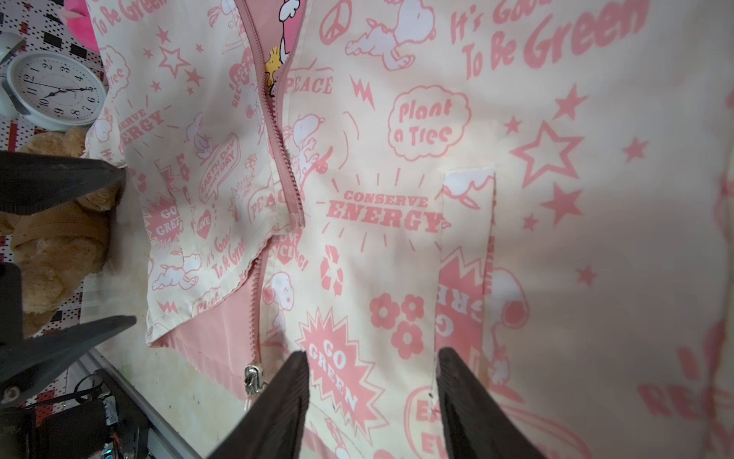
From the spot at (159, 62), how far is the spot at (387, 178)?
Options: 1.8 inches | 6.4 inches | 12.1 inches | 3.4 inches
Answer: 12.1 inches
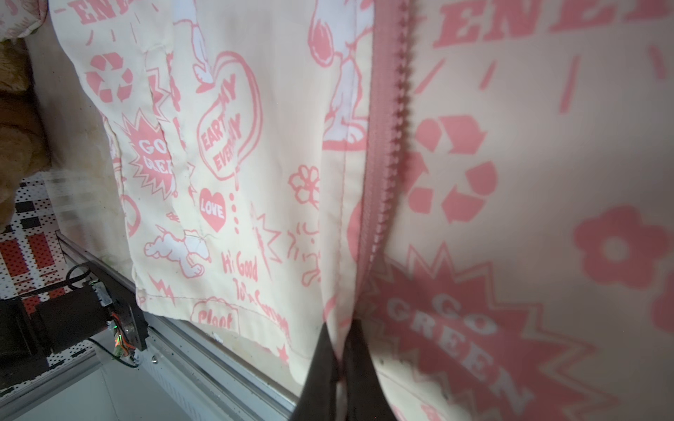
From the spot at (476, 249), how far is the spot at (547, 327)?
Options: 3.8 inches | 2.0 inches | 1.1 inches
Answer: 1.1 inches
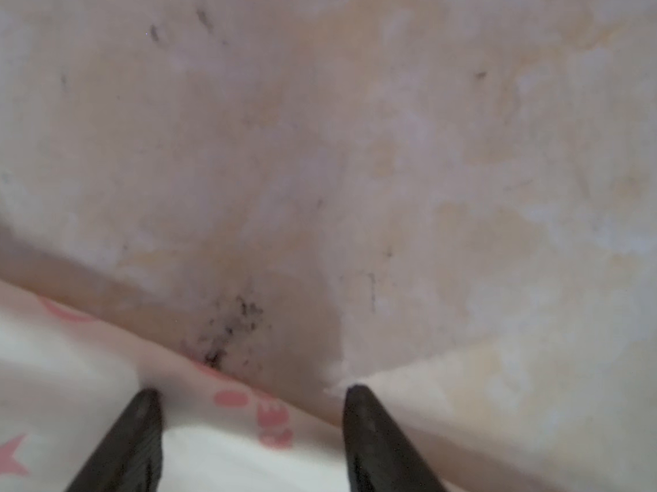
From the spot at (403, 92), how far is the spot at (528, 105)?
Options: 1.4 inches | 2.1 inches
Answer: 1.4 inches
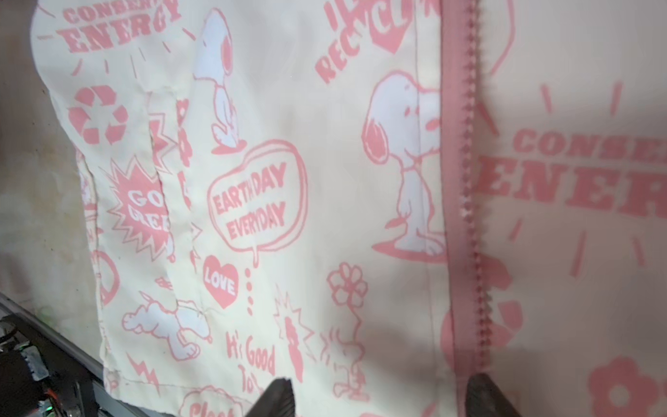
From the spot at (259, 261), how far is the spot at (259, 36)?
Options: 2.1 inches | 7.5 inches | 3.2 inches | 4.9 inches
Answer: 3.2 inches
